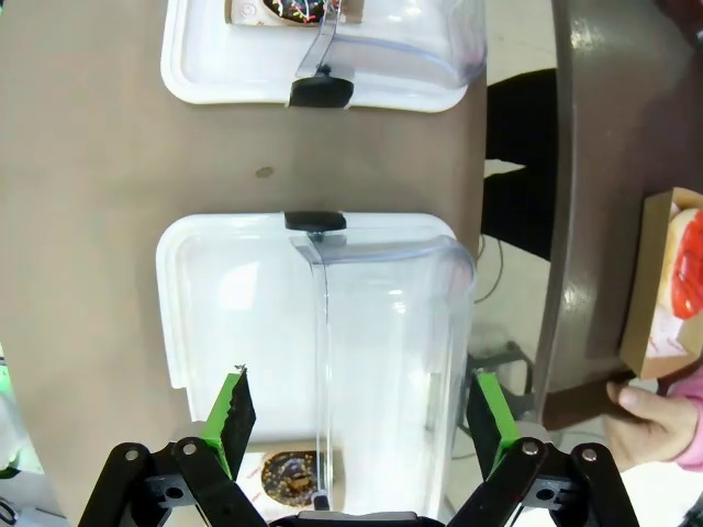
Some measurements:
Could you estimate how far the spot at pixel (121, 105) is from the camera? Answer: About 13.1 in.
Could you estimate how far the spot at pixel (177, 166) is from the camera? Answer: About 14.2 in.
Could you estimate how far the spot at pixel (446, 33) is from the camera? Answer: About 14.7 in.
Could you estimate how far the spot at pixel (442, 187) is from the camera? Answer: About 16.5 in.
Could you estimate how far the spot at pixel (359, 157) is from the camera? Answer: About 15.6 in.
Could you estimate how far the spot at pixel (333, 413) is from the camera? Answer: About 17.8 in.
